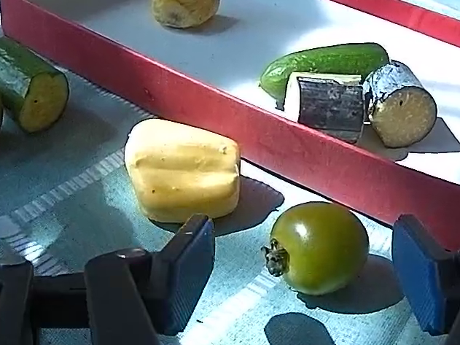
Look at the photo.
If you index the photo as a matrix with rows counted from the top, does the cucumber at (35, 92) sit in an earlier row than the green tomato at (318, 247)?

Yes.

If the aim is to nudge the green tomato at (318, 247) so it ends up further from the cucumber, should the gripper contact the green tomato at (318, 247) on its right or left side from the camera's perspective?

Left.

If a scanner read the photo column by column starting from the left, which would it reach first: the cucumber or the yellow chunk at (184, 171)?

The cucumber.

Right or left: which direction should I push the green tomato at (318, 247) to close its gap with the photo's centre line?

Left.

